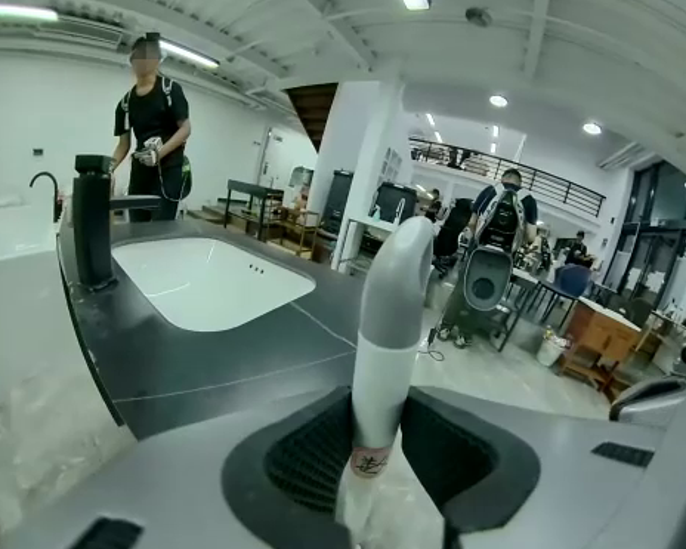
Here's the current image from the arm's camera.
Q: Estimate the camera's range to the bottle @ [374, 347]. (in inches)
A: 3.3 in.
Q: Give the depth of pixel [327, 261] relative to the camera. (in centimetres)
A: 300.0 cm.
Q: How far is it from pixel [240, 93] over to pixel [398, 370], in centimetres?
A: 534.4 cm.
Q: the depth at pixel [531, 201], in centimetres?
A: 131.0 cm.
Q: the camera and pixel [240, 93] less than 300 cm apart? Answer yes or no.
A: No.
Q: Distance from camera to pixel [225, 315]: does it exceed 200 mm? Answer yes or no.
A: Yes.
